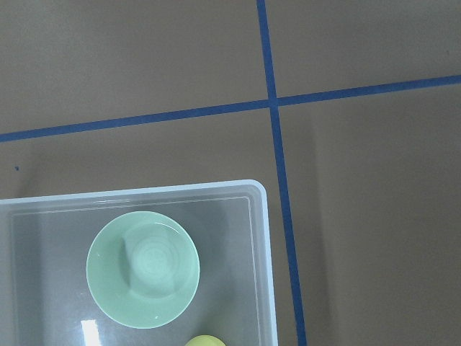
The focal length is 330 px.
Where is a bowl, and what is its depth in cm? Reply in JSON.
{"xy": [142, 268], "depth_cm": 39.0}
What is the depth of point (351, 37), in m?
0.389
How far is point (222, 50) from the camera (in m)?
0.397
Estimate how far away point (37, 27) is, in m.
0.412
